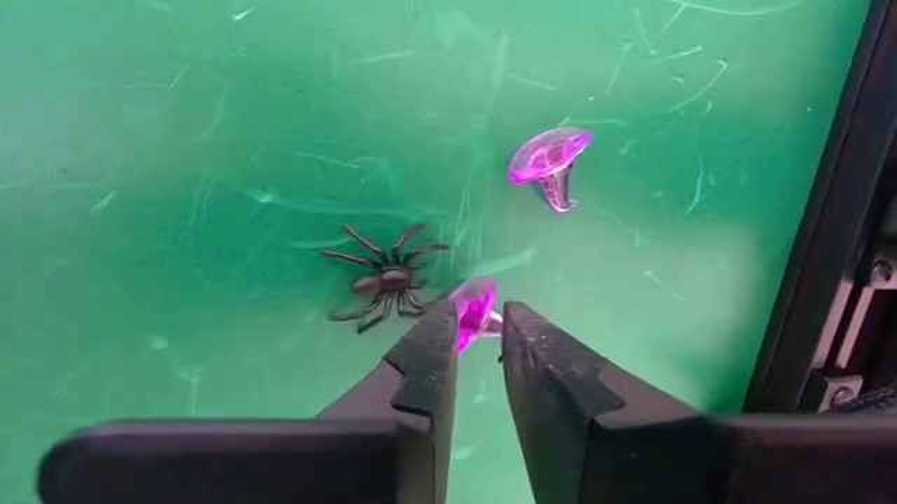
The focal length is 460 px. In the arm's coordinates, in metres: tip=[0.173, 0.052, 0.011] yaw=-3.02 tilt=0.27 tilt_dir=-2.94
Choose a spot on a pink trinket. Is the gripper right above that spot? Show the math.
Pink trinket: at (475, 300)
Going straight down, the gripper lands at: (464, 293)
Error right in the image ≈ 0.003 m
Error up in the image ≈ -0.001 m
Image right, in the arm's axes = (cos(yaw), sin(yaw)) = (cos(-3.02), sin(-3.02)) = (-0.993, -0.121)
Image up, in the arm's axes = (-sin(yaw), cos(yaw)) = (0.121, -0.993)
Move = error right · image right + error up · image up = 0.003 · (-0.993, -0.121) + (-0.001) · (0.121, -0.993) = (-0.003, 0.001) m
Goal = tip + move = (0.173, 0.052) + (-0.003, 0.001) = (0.170, 0.053) m
Length of the move = √((-0.003)² + 0.001²) = 0.003 m
Lined up (within 0.02 m)? 0.003 < 0.02, so yes
